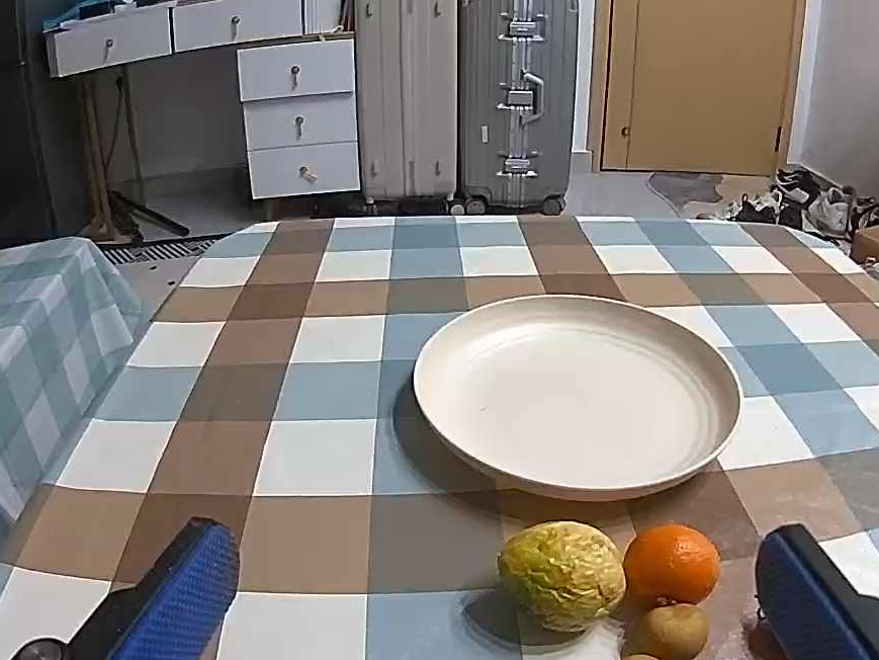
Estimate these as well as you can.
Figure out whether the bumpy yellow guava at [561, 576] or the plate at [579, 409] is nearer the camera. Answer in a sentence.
When the plate at [579, 409] and the bumpy yellow guava at [561, 576] are compared by distance to the camera, the closer is the bumpy yellow guava.
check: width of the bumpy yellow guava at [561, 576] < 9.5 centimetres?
yes
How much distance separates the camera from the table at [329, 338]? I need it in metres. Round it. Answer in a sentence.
In this image, the depth of the table at [329, 338] is roughly 0.45 metres.
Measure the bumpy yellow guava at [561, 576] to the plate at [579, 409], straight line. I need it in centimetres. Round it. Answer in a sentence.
Measured point to point, the bumpy yellow guava at [561, 576] and the plate at [579, 409] are 16 centimetres apart.
